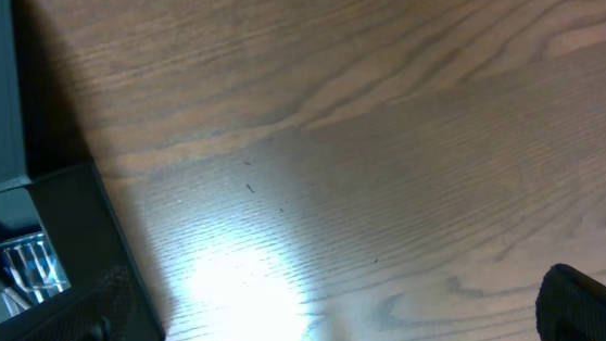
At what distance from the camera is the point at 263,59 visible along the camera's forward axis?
291 mm

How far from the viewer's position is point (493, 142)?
1.070 feet

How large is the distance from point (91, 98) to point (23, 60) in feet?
0.190

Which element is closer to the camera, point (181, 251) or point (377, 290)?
point (181, 251)

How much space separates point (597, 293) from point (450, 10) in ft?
0.938

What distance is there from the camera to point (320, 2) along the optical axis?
0.940 ft

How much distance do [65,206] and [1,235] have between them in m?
0.103

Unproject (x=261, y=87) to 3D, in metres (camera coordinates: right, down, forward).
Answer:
(-0.035, -0.070, 0.296)

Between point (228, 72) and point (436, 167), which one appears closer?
point (228, 72)

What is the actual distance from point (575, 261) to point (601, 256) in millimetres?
28

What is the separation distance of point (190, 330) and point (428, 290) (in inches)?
9.26

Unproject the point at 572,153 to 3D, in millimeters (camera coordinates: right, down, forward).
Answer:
(257, -16, 336)

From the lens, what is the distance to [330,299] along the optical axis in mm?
342

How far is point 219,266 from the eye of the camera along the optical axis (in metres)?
0.325

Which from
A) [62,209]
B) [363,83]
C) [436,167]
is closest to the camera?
[62,209]

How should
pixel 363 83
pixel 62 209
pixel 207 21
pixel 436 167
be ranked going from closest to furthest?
pixel 62 209 → pixel 207 21 → pixel 363 83 → pixel 436 167

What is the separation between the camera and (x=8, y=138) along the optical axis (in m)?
0.219

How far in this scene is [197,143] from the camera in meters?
0.300

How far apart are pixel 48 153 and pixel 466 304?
0.414m

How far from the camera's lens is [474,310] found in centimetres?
36.1

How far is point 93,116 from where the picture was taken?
287mm

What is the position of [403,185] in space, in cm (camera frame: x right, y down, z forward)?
(9.2, 1.3, 32.6)

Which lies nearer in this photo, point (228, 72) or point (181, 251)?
point (228, 72)
